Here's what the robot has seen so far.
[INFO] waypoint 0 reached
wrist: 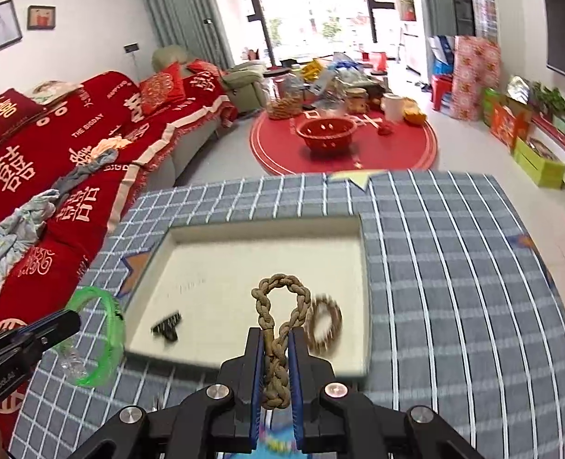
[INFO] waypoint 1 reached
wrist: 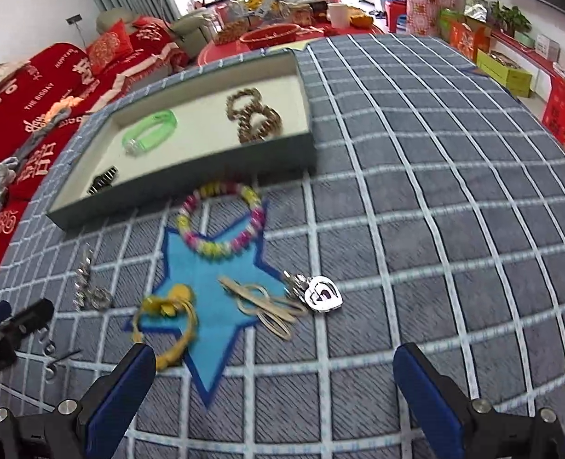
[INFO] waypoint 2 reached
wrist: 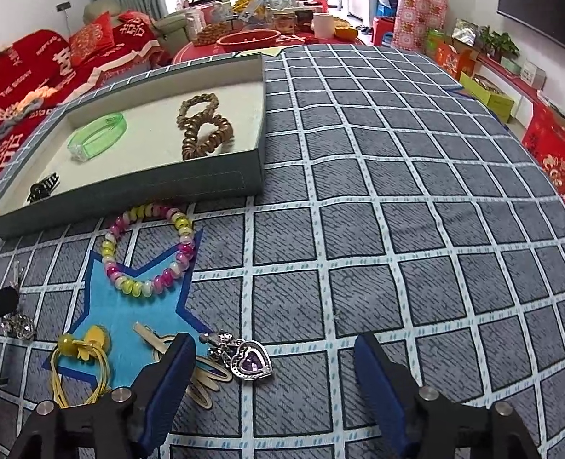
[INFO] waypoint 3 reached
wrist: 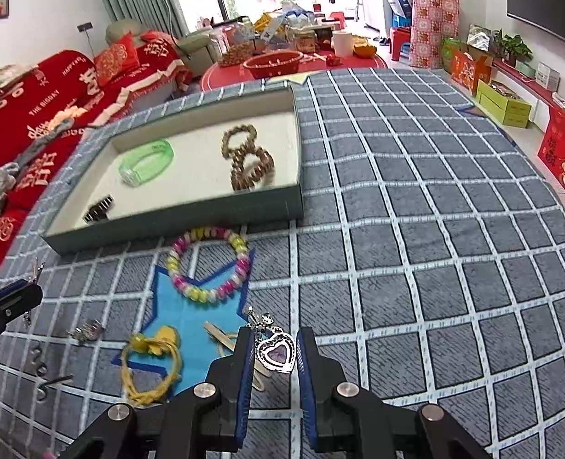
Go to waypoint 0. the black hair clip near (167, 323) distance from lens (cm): 30
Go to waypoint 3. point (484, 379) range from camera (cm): 12
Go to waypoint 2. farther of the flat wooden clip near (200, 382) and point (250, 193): point (250, 193)
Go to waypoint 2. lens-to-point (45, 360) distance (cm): 12
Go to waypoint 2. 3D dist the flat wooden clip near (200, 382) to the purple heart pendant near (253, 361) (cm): 3
